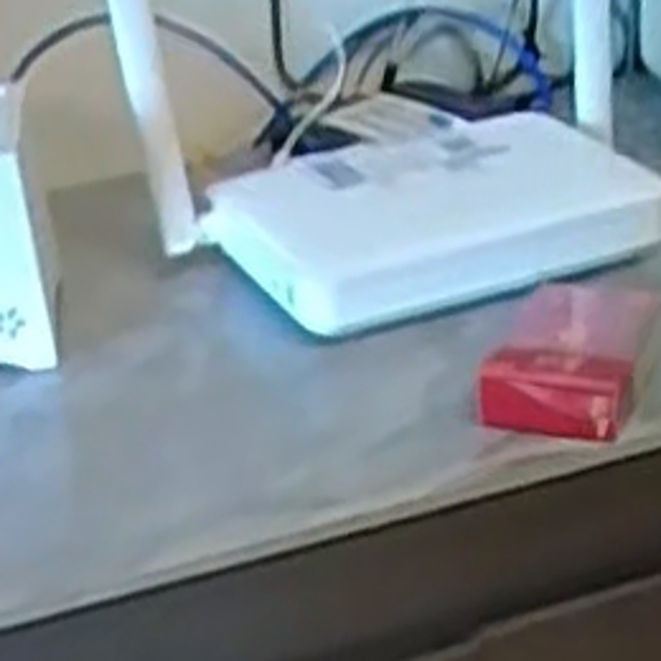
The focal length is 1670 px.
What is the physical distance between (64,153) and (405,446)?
307 mm

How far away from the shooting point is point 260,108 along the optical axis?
88.9cm

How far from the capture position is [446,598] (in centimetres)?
68.6

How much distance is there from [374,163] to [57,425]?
20.0cm

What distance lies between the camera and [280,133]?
899 millimetres

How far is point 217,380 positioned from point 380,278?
90 mm

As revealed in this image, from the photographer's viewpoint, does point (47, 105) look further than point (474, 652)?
Yes

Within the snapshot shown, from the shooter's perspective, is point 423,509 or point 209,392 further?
point 209,392

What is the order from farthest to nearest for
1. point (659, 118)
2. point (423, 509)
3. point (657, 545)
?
point (659, 118) > point (657, 545) > point (423, 509)

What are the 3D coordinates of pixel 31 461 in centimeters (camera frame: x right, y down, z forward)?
(-13.0, 5.7, 72.7)

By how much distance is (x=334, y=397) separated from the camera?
0.722m

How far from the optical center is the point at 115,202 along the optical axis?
0.849 metres

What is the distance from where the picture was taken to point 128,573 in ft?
1.956

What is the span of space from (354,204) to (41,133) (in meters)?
0.193

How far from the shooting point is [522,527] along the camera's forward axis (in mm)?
669

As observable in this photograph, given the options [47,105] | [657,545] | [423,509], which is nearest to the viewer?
[423,509]

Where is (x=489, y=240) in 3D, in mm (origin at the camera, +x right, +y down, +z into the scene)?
(72, -41, 756)

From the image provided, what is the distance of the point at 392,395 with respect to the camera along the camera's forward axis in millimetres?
711

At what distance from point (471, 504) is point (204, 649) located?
0.117m

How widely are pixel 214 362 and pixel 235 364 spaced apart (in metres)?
0.013

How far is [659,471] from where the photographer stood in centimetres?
67.6

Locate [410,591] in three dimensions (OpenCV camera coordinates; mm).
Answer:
(32, 106, 669)
